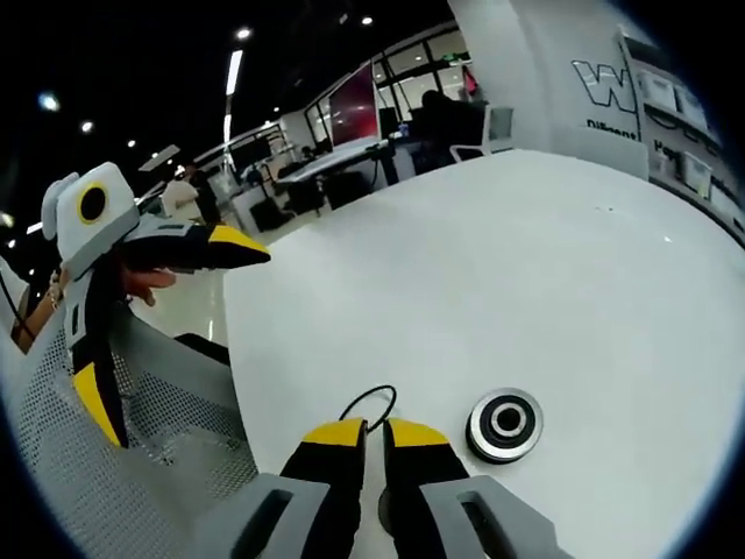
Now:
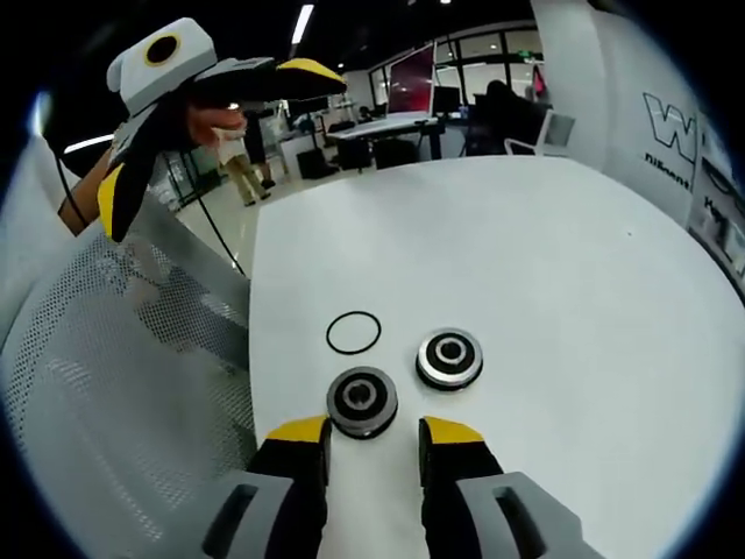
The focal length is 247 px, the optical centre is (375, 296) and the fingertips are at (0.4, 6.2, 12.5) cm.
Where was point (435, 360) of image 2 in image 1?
[492, 434]
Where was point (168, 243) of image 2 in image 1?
[129, 347]
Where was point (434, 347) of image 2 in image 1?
[489, 418]
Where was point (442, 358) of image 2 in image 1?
[500, 430]
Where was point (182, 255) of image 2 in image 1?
[148, 358]
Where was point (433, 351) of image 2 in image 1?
[488, 423]
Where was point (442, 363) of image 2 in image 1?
[501, 437]
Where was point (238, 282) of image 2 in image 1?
[217, 372]
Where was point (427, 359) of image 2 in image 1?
[482, 432]
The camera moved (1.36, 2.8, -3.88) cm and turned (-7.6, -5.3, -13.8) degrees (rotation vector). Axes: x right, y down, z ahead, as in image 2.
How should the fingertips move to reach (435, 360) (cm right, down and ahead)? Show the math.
Same point in image 1: (492, 434)
Lens distortion: too large to triangulate
Depth ≈ 14.7 cm
Right of the camera ≈ 3.8 cm
Down from the camera ≈ 4.0 cm
Offset = (right, down, depth) − fingertips = (3.8, 4.0, 14.7) − (0.4, 6.2, 12.5) = (3.4, -2.2, 2.2) cm
If I closed now, would that point be between the fingertips? no
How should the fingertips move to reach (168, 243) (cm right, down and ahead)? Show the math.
Same point in image 1: (129, 347)
Lens distortion: too large to triangulate
Depth ≈ 17.6 cm
Right of the camera ≈ -20.5 cm
Down from the camera ≈ -5.2 cm
Offset = (right, down, depth) − fingertips = (-20.5, -5.2, 17.6) − (0.4, 6.2, 12.5) = (-20.9, -11.4, 5.1) cm
If I closed now, would that point be between the fingertips? no
